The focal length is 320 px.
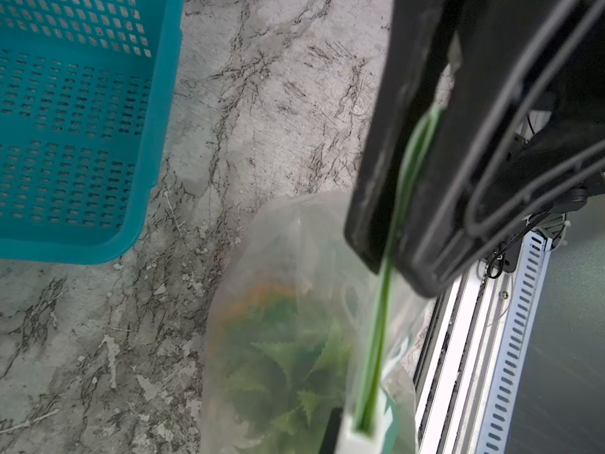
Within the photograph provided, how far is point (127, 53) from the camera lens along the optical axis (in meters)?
0.38

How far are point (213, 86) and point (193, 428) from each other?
1.145 feet

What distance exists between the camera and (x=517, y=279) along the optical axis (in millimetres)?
405

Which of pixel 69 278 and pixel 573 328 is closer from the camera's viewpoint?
pixel 69 278

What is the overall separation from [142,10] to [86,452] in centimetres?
39.1

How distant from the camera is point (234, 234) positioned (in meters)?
0.37

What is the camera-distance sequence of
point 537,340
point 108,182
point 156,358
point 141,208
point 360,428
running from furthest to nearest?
point 537,340 > point 108,182 > point 156,358 > point 141,208 > point 360,428

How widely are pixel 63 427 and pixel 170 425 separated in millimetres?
88

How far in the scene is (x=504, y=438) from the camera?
35.7 cm

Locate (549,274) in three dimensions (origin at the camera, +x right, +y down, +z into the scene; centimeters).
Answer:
(35.3, 6.4, 41.5)

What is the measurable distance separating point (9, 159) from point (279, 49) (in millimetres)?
306

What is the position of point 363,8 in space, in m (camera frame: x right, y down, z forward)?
(0.091, -0.293, 0.465)

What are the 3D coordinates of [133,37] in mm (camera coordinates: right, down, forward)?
(-174, -186, 373)

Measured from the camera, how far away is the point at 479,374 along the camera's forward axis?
371mm

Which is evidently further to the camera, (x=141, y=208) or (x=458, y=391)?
(x=458, y=391)

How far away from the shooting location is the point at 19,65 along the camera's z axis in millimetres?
374

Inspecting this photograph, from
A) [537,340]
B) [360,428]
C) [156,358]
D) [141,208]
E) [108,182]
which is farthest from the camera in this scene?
[537,340]

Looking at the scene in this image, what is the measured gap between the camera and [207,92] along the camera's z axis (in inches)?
15.77

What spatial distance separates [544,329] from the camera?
0.40m

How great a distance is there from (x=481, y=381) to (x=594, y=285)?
239 mm

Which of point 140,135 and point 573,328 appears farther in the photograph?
point 573,328

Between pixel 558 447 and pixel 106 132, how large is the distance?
0.64 metres

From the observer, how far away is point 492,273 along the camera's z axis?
0.40 meters
